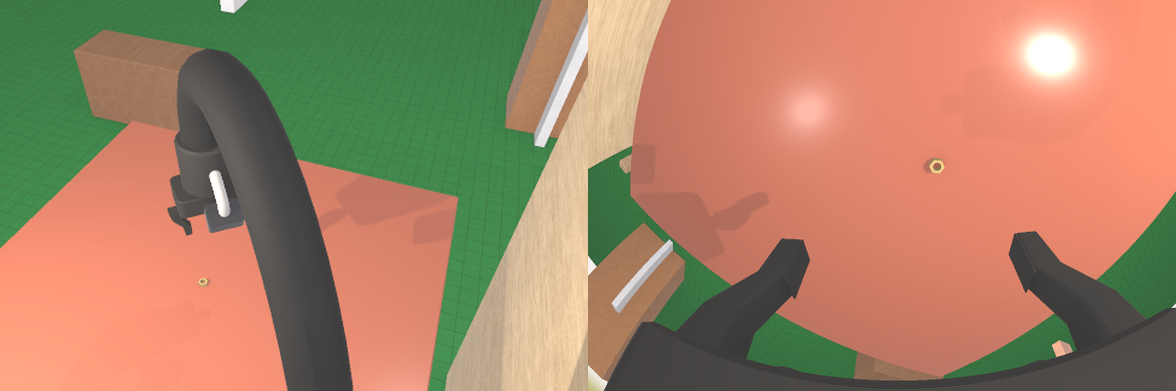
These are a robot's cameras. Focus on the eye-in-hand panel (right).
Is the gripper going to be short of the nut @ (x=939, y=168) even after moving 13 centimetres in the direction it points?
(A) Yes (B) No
A
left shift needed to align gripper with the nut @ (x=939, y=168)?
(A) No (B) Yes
A
